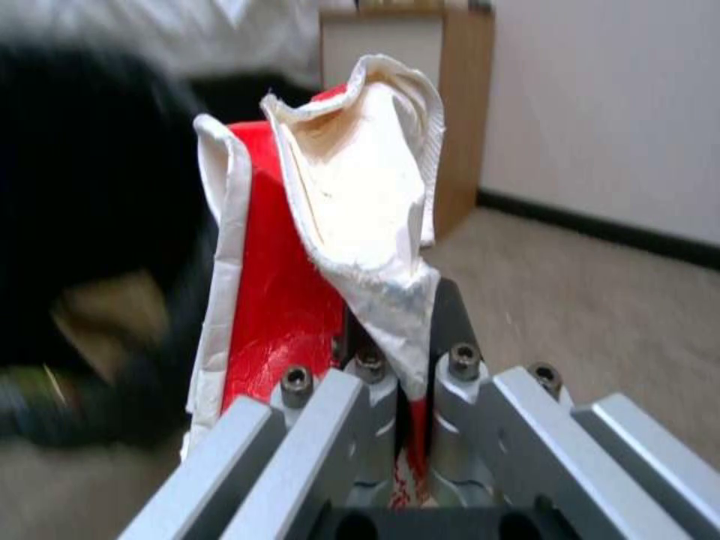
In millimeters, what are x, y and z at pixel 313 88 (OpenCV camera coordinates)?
(-138, -410, 1086)

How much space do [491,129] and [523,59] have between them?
0.17m

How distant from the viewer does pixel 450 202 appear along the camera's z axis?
102.1 centimetres

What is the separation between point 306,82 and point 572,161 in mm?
778

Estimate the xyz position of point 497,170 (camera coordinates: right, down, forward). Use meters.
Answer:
(0.436, -0.242, 1.159)

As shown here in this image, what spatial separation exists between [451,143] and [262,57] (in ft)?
1.65

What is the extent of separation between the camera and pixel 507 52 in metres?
1.04

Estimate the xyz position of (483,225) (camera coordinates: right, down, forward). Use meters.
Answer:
(0.391, -0.111, 1.162)

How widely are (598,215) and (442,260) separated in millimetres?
467

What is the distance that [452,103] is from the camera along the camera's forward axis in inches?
36.13

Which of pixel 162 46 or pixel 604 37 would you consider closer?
pixel 162 46

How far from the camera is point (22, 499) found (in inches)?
18.22

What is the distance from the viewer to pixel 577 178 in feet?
3.38

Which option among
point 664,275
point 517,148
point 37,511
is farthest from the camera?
point 517,148

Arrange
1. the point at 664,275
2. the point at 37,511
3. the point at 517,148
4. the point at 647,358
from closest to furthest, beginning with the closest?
the point at 37,511
the point at 647,358
the point at 664,275
the point at 517,148

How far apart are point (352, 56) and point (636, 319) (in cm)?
81.9

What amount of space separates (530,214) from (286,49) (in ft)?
2.63

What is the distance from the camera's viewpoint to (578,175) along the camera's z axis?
1024 mm

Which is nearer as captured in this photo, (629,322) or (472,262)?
(629,322)

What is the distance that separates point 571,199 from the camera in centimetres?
105.4

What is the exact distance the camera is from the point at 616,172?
3.174 ft

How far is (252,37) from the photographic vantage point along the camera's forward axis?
0.85m
